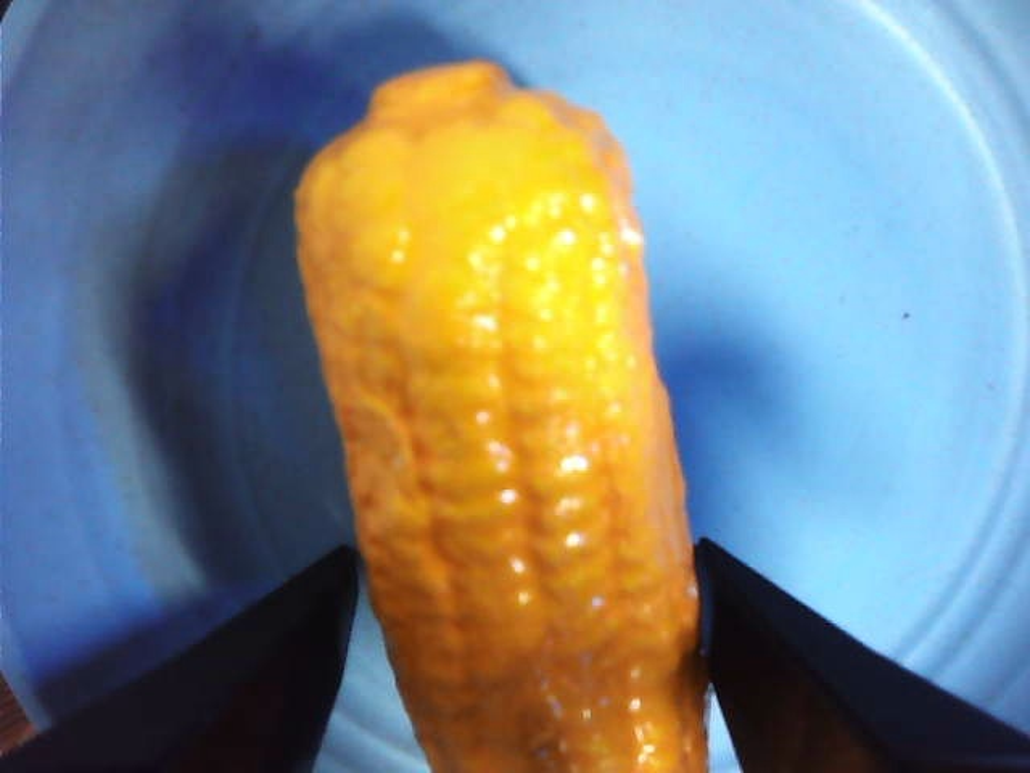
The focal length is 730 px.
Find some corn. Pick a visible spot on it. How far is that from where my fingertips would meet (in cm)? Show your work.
Where the fingertips would meet: pixel (532, 563), depth ≈ 12.3 cm
Corn: pixel (470, 248), depth ≈ 8.4 cm
Ahead = object depth - fingertip depth = 8.4 - 12.3 = -3.9 cm
Right of the fingertips ≈ -0.7 cm
Down from the fingertips ≈ -4.6 cm
Distance = √(ahead² + right² + down²) = √((-3.9)² + (-0.7)² + (-4.6)²) = 6.1 cm
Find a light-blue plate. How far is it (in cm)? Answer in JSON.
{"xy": [831, 152], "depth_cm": 12.7}
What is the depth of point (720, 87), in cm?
12.0
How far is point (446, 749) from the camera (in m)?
0.10
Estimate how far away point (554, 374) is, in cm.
8.8
